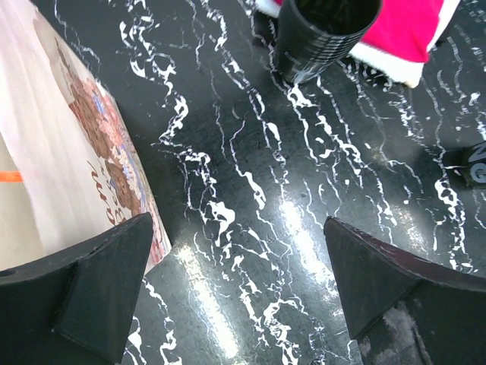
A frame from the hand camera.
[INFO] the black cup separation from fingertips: 9 inches.
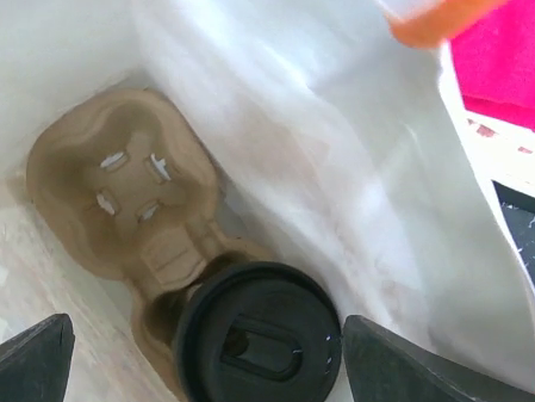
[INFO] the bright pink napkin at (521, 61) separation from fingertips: 9 inches.
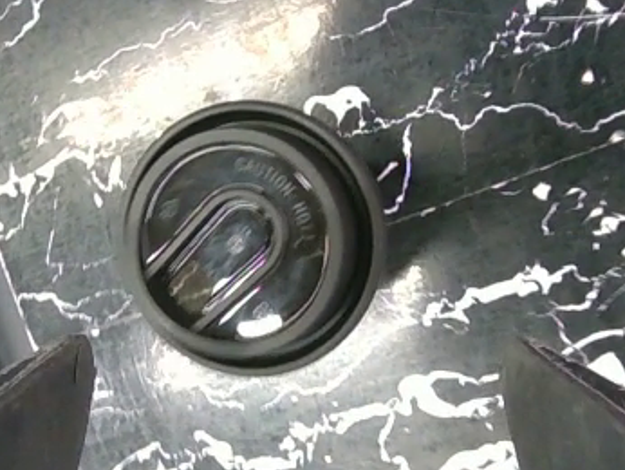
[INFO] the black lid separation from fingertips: 3 inches.
